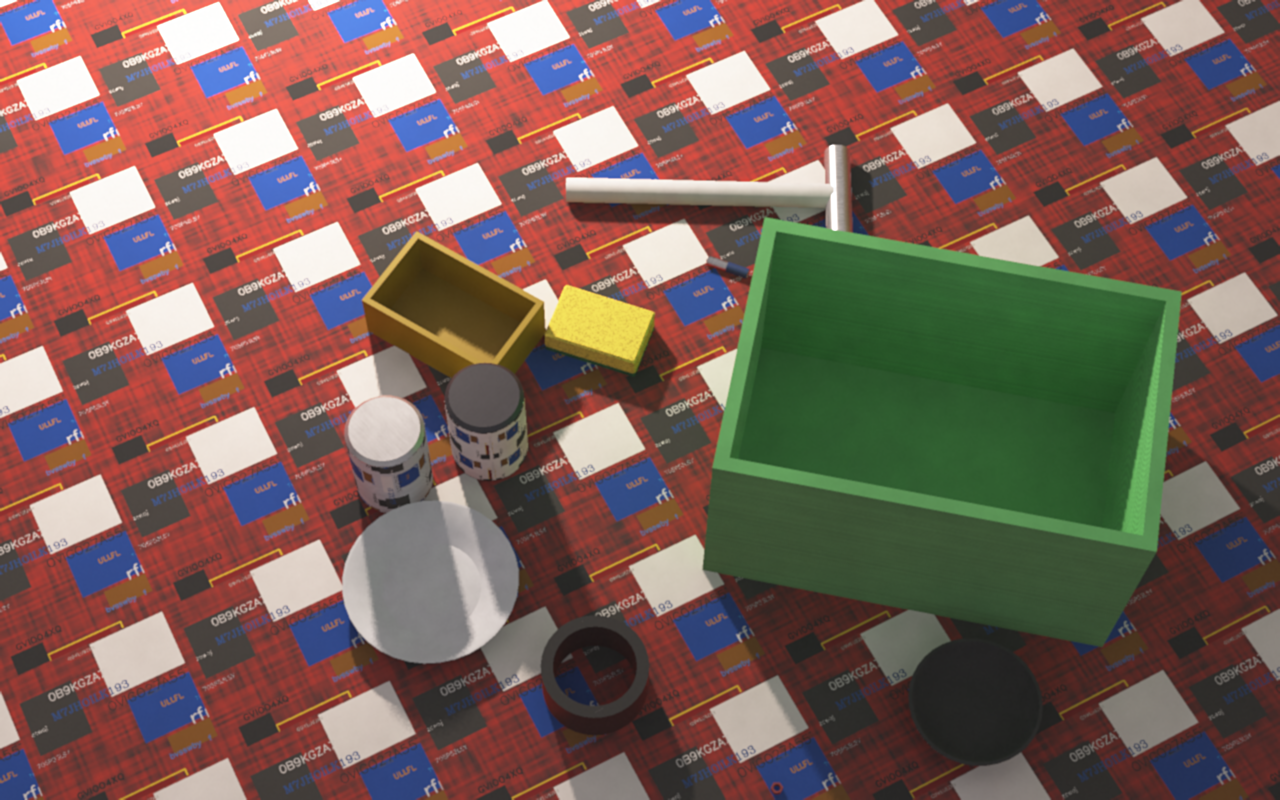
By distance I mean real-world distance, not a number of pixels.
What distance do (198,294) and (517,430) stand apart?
1.285ft

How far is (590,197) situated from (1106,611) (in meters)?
0.676

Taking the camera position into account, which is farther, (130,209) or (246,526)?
(130,209)

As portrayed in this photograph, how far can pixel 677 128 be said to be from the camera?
2.227 meters

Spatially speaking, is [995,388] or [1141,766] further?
[995,388]

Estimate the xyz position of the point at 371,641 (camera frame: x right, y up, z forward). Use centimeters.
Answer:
(-24.7, -22.2, 192.8)

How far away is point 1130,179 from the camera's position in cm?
220.4

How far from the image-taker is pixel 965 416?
2.067 meters

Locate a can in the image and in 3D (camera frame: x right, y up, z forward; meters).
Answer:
[486,421], at (-0.142, -0.020, 1.937)

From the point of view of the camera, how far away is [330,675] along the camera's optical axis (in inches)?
76.18

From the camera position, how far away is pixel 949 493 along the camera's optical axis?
202.7 centimetres

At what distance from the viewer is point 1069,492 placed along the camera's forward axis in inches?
79.89

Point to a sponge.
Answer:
[599, 330]

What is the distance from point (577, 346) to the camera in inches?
81.48

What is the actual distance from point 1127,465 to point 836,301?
0.310 meters

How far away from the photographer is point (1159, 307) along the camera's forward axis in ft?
6.202

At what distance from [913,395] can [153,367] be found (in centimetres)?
75.4

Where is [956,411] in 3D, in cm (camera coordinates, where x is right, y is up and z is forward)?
(31.2, -1.1, 206.9)

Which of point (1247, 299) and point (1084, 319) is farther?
point (1247, 299)
